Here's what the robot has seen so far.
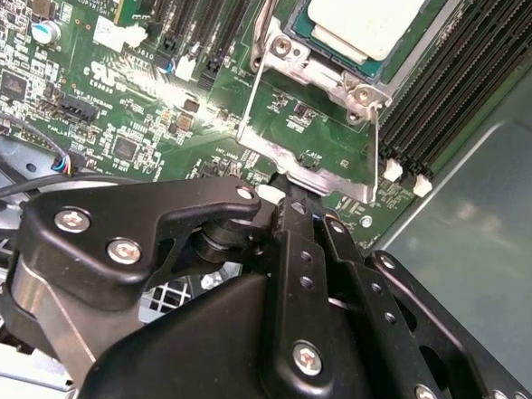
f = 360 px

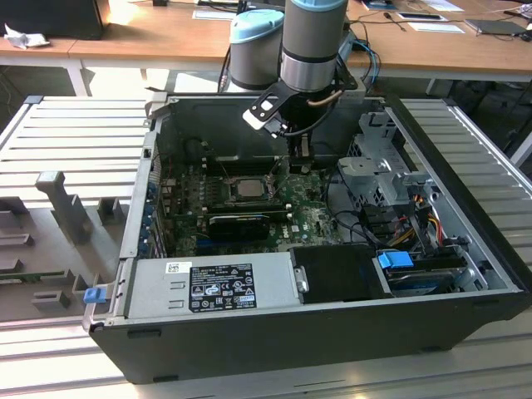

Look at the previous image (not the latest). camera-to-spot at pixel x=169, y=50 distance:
16 centimeters
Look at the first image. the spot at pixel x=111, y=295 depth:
7 centimeters
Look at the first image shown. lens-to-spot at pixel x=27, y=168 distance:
22 centimeters
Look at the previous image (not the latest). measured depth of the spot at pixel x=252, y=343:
7 centimeters
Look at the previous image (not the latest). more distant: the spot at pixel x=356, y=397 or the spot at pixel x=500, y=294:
the spot at pixel x=500, y=294
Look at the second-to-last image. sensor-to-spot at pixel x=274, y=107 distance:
18 centimeters
